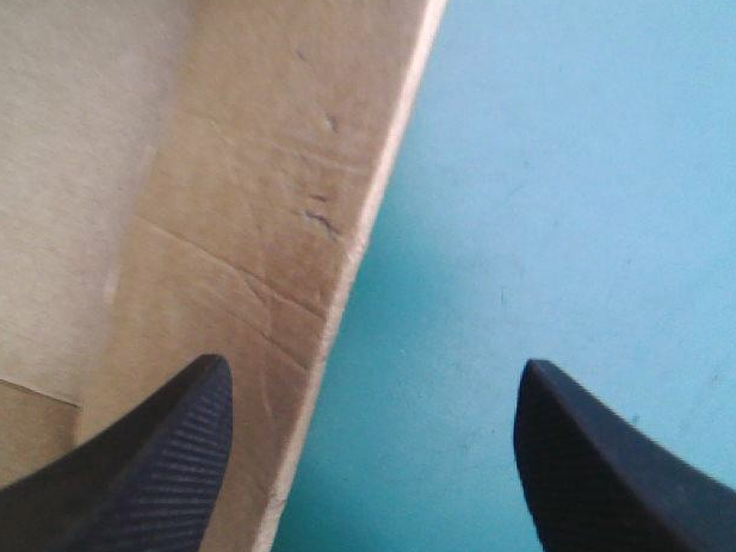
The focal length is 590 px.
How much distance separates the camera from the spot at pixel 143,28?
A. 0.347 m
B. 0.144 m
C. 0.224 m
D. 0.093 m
C
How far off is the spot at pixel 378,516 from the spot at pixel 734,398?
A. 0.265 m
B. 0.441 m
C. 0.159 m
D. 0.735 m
C
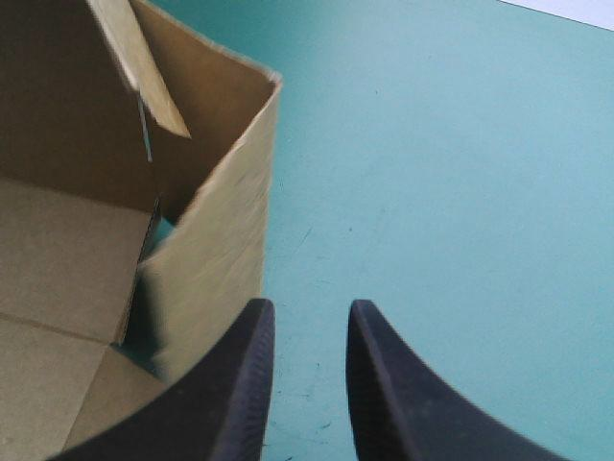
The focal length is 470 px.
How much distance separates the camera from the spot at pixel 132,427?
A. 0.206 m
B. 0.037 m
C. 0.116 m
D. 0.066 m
D
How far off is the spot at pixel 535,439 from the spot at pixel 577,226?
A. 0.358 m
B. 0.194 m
B
